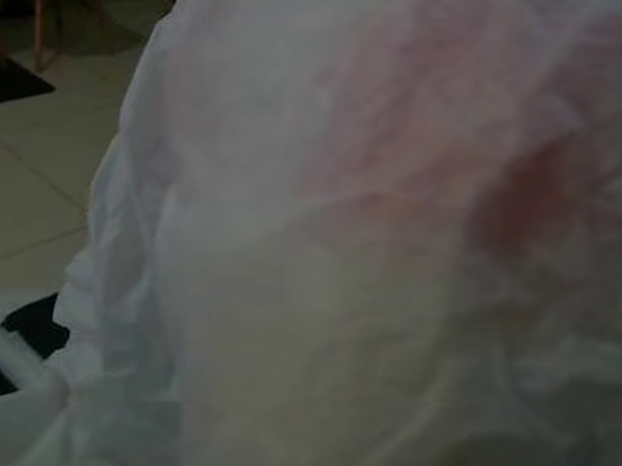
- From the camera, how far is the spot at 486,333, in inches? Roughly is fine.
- 4 inches
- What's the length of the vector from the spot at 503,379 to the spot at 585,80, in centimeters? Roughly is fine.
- 5 centimeters
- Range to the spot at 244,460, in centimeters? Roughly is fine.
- 10 centimeters
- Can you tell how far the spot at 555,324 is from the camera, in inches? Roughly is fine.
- 4 inches
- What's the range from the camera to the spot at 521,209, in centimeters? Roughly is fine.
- 9 centimeters
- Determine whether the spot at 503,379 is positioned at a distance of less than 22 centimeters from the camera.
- Yes
